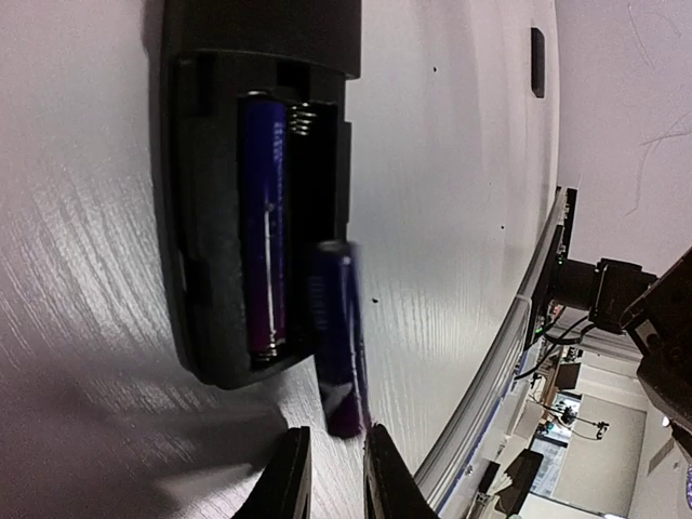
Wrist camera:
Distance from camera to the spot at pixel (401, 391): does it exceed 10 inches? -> No.
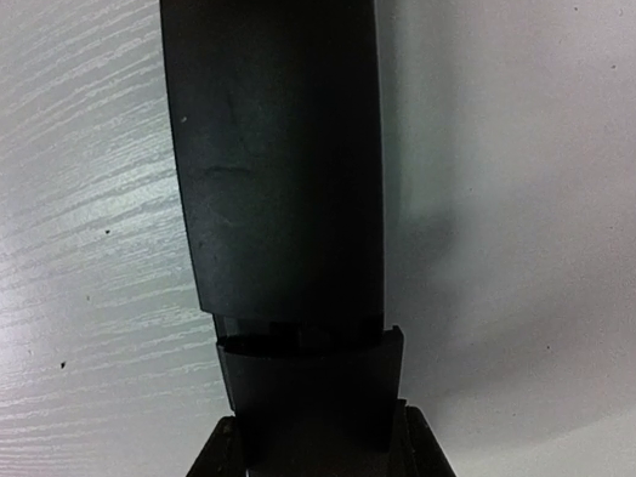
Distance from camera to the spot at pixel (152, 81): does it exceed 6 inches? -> No.
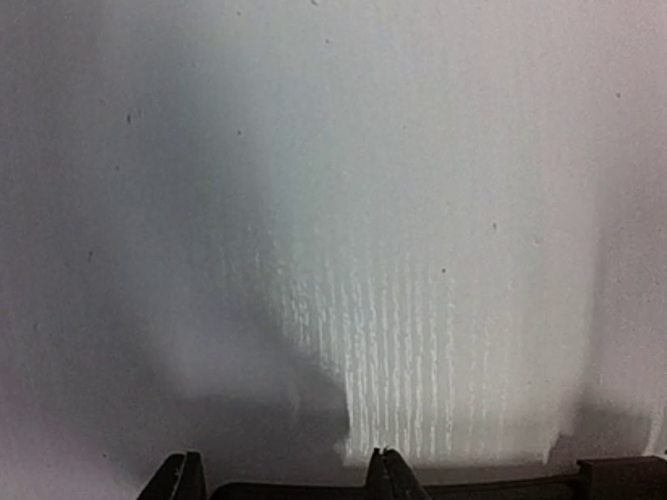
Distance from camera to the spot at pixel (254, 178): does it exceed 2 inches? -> Yes.
